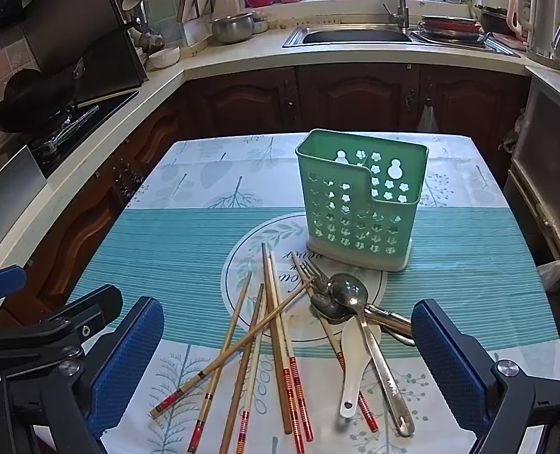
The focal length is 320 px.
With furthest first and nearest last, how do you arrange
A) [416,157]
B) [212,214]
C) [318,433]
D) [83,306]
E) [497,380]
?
[212,214]
[416,157]
[318,433]
[83,306]
[497,380]

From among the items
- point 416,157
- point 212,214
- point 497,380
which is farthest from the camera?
point 212,214

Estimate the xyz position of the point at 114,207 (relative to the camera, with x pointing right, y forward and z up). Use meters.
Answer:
(-0.364, 0.618, 0.040)

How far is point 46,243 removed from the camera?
1.412ft

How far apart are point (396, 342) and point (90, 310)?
27.7cm

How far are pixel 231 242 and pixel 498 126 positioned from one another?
91.4 centimetres

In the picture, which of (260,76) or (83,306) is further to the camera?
(260,76)

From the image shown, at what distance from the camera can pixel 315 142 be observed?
13.30 inches

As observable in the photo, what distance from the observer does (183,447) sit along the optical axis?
0.771 ft

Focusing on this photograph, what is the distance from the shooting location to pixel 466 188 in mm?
433

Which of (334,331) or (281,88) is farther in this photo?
(281,88)

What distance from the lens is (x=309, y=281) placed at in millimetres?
356

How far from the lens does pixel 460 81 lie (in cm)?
73.1

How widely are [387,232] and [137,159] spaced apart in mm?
617

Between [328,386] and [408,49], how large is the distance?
0.85 meters

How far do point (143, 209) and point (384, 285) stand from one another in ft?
1.35

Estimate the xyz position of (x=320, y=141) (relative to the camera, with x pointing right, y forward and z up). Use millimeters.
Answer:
(45, 339, 95)

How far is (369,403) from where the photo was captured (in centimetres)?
24.8

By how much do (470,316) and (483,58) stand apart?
78.6 centimetres

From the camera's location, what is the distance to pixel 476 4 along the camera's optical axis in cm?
92.5

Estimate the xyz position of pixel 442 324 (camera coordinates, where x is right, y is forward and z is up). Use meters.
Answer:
(0.053, 0.089, -0.032)

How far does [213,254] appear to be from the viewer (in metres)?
0.41
